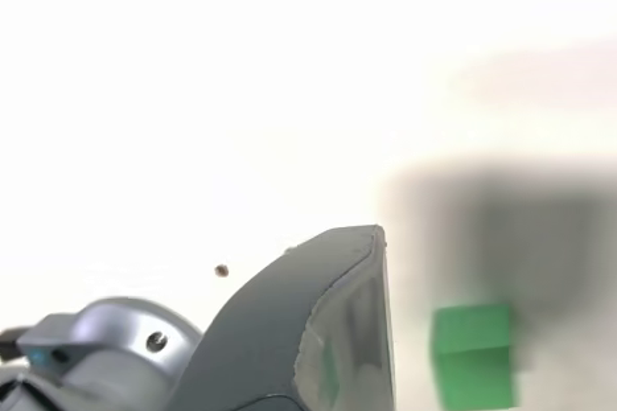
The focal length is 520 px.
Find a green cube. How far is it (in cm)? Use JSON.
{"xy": [471, 336], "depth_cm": 25.6}
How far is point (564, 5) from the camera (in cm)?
20.4
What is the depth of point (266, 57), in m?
0.230
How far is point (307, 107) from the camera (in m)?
0.239
